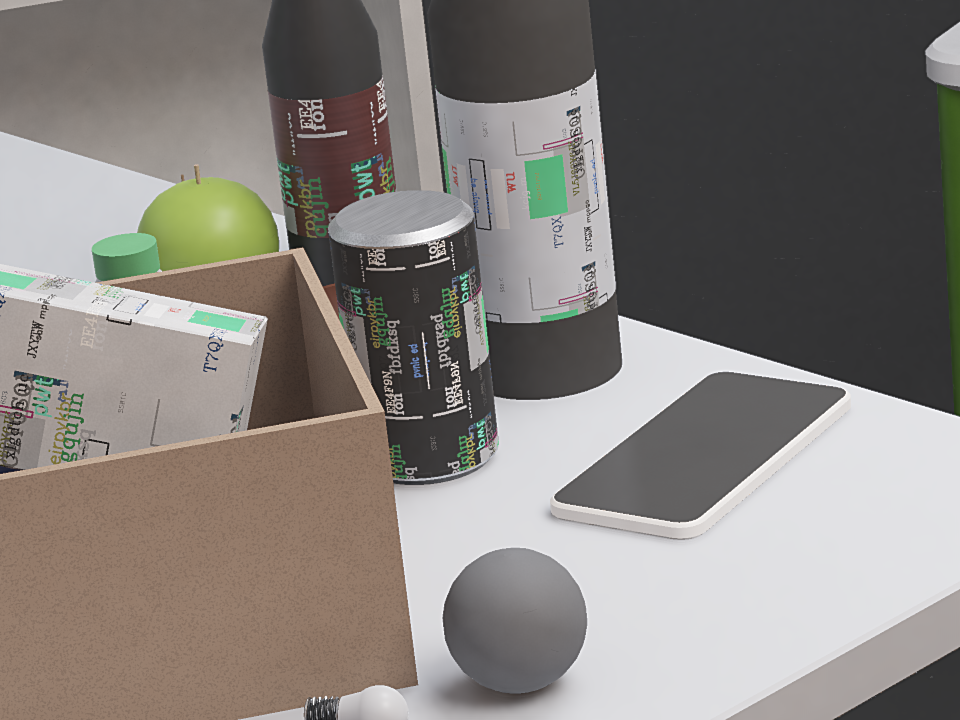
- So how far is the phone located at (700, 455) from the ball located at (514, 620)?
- 0.8 feet
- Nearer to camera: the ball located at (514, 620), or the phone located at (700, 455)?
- The ball
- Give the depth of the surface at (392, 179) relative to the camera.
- 5.6 feet
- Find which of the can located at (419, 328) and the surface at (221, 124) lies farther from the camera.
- The surface at (221, 124)
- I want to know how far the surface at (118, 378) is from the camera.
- 4.3 feet
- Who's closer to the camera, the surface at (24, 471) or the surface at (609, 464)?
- The surface at (24, 471)
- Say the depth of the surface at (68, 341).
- 4.3 feet
